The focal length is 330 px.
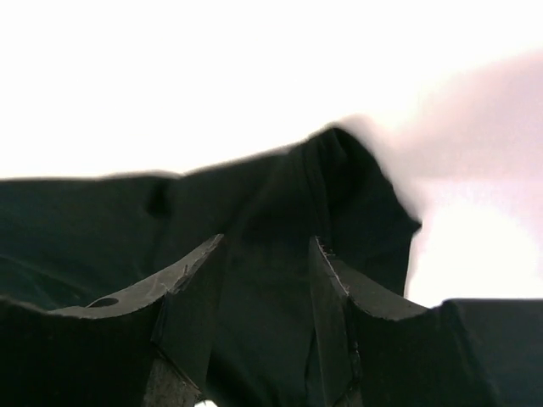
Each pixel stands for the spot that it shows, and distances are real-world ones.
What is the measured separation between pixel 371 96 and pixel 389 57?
0.018 metres

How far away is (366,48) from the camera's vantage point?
152 mm

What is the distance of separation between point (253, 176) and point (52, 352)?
0.152m

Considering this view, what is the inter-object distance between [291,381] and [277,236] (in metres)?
0.116

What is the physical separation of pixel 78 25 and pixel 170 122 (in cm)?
7.7

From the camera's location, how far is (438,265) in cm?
17.9

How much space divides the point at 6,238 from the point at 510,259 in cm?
34.9

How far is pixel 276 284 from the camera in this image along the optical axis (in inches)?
8.18

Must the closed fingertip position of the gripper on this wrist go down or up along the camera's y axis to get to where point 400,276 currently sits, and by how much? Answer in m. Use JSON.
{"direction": "down", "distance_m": 0.024}

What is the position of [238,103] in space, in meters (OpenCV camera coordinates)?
(-0.022, -0.053, 0.180)

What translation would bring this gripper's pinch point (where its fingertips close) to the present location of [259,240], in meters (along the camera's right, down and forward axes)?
(-0.006, 0.004, 0.048)

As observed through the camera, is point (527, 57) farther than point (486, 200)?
No

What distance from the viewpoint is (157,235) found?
222 mm

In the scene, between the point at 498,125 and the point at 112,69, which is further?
the point at 112,69

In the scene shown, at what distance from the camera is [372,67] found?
154 mm

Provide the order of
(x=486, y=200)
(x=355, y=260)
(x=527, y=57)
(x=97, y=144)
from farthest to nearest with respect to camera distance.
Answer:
(x=97, y=144) → (x=355, y=260) → (x=486, y=200) → (x=527, y=57)

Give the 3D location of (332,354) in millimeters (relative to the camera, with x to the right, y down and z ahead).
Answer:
(14, 40, 86)

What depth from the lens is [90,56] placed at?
0.198 metres

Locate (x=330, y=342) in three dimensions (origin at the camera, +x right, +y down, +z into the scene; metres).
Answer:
(0.014, 0.038, 0.088)

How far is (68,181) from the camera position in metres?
0.237

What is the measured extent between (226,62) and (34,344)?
16.2 cm

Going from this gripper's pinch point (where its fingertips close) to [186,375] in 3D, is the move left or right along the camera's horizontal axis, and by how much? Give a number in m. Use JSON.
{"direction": "left", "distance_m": 0.019}

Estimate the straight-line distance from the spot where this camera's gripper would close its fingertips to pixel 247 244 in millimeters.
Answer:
53

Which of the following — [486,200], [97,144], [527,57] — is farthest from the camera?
[97,144]

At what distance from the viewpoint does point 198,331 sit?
0.103 meters

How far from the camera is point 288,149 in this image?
181mm

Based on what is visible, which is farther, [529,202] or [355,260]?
[355,260]
